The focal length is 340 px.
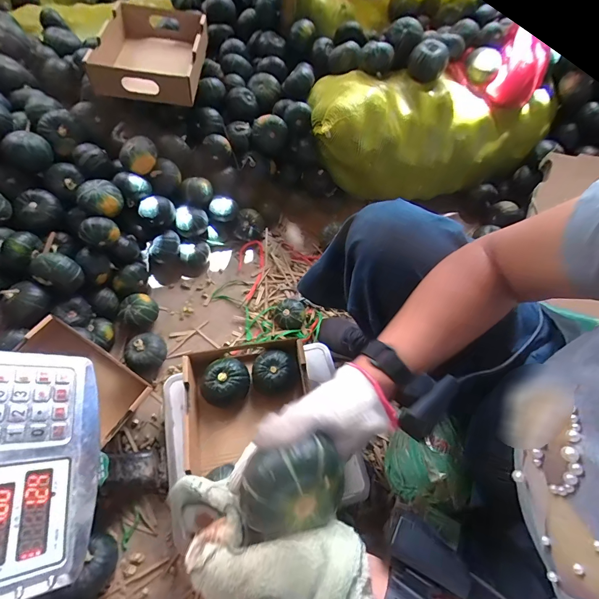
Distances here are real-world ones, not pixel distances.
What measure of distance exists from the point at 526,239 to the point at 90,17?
1318mm

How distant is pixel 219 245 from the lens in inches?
34.98

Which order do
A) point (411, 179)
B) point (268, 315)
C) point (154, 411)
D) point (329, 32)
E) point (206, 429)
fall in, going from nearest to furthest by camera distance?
point (206, 429)
point (154, 411)
point (268, 315)
point (411, 179)
point (329, 32)

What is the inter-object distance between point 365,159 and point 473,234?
0.409 meters

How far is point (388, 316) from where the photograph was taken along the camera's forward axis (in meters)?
0.453

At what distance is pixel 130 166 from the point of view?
738 mm

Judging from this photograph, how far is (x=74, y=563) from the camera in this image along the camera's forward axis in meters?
0.347

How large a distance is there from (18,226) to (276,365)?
58.7 centimetres

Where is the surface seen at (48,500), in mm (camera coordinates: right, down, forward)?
(-266, 213, 357)

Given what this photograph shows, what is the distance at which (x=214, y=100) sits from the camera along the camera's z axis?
0.809 metres

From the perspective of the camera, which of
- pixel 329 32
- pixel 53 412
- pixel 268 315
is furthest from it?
pixel 329 32

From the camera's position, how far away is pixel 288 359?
62.0 centimetres

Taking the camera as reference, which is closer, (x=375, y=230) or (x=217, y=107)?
(x=375, y=230)

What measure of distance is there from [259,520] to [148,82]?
0.837 metres

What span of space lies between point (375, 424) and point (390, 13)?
1136 millimetres

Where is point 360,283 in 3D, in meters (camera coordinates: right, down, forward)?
(0.079, -0.020, 0.436)

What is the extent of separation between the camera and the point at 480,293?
1.089 feet

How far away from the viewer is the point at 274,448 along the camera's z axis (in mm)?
276

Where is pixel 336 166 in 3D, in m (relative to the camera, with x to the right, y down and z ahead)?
(0.100, -0.357, 0.903)

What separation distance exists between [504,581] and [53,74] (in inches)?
47.55

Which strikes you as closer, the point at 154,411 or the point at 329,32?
the point at 154,411

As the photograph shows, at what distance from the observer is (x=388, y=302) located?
440mm

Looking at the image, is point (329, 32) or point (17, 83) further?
point (329, 32)
